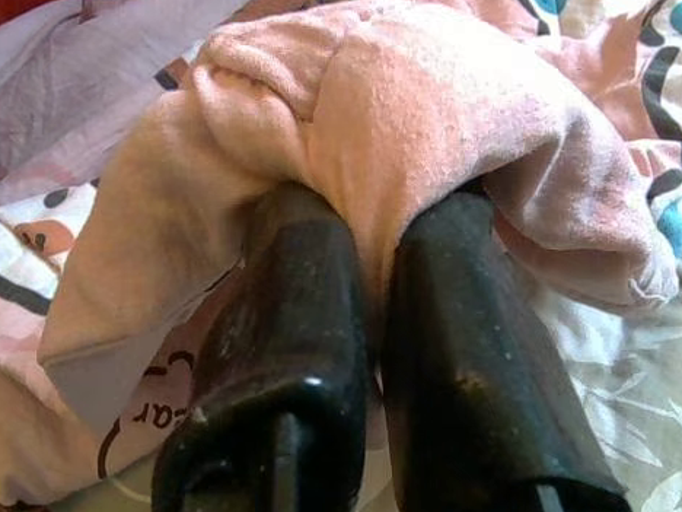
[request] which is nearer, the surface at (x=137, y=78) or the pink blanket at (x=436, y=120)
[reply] The pink blanket at (x=436, y=120)
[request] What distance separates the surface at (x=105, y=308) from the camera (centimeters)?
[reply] Around 12.0 cm
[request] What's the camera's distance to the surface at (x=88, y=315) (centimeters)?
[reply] Around 12.3 cm
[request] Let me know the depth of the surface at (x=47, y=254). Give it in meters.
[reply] Around 0.319 m
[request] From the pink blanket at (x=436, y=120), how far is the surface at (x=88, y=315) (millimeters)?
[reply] Around 88 mm
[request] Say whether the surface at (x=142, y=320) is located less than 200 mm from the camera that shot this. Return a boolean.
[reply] True
